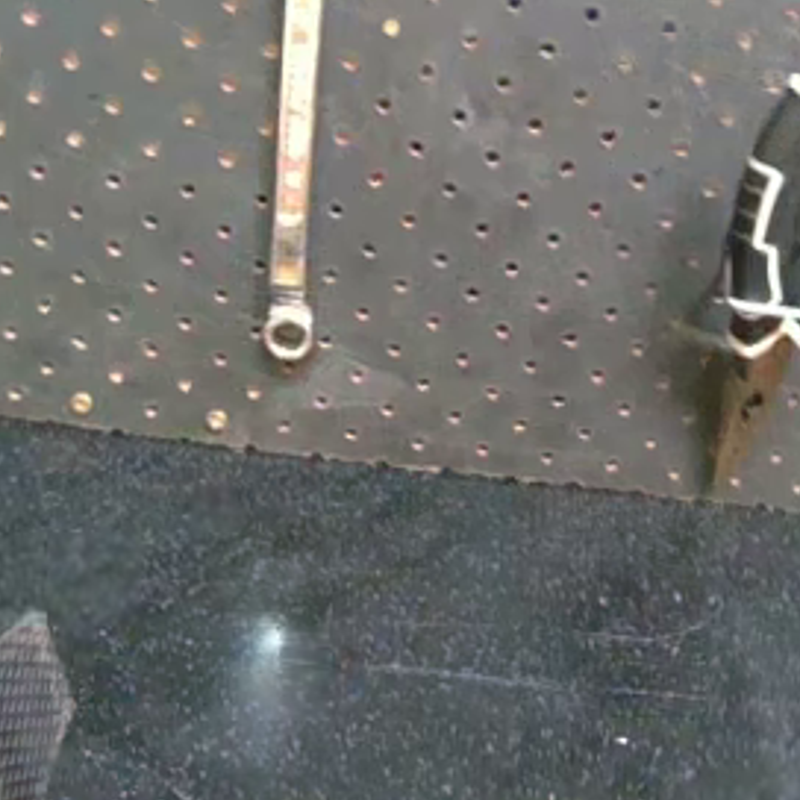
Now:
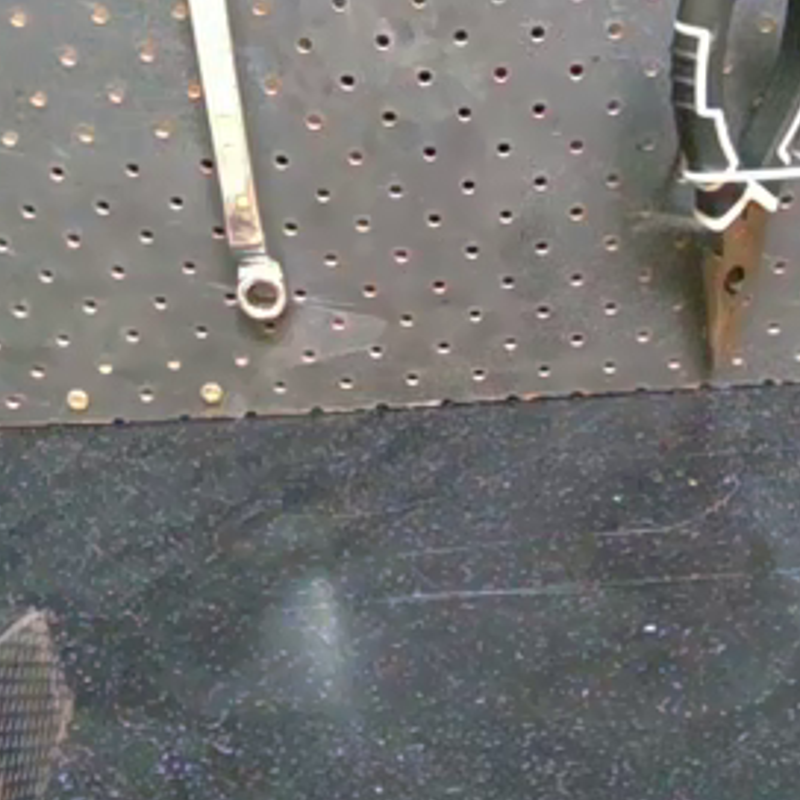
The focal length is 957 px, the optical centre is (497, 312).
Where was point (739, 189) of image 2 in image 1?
[776, 322]
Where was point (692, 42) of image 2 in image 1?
[762, 180]
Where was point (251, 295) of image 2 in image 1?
[277, 333]
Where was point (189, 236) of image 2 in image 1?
[229, 265]
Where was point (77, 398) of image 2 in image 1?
[82, 401]
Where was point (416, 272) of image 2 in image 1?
[443, 339]
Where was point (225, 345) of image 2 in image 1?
[240, 376]
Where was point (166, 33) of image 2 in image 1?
[252, 69]
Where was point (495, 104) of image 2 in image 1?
[555, 195]
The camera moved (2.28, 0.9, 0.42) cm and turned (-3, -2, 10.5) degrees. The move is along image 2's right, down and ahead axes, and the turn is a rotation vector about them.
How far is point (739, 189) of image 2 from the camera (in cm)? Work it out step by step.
Match in image 1: (776, 322)
Lens distortion: small
Without the rotation = (776, 322) rotated by (3, 2, -10.5) degrees = (806, 217)
Parallax in x = 806 - 739 = 67 px
Pixels from centre = 806 - 497 = 309 px
Depth = (focal length * move right - pixels from centre * move ahead) / parallax = (957 * 2.28 - 309 * 0.42) / 67 = (2181.96 - 129.78) / 67 = 2052.18 / 67 = 30.6 cm
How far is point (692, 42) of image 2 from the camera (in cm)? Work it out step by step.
Match in image 1: (762, 180)
Lens distortion: small
Without the rotation = (762, 180) rotated by (3, 2, -10.5) degrees = (767, 77)
Parallax in x = 767 - 692 = 75 px
Pixels from centre = 767 - 497 = 270 px
Depth = (focal length * move right - pixels from centre * move ahead) / parallax = (957 * 2.28 - 270 * 0.42) / 75 = (2181.96 - 113.4) / 75 = 2068.56 / 75 = 27.6 cm
